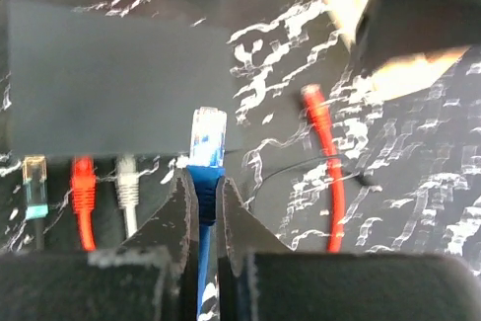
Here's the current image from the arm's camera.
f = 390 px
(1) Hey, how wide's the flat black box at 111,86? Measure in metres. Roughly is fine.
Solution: 0.09
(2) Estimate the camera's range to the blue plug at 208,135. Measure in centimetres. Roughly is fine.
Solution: 14
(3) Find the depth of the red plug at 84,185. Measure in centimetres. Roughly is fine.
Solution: 24
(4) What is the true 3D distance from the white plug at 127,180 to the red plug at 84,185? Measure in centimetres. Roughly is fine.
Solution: 3
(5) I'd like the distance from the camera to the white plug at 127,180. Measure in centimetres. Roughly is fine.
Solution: 26
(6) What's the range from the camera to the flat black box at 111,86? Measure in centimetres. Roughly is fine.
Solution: 25
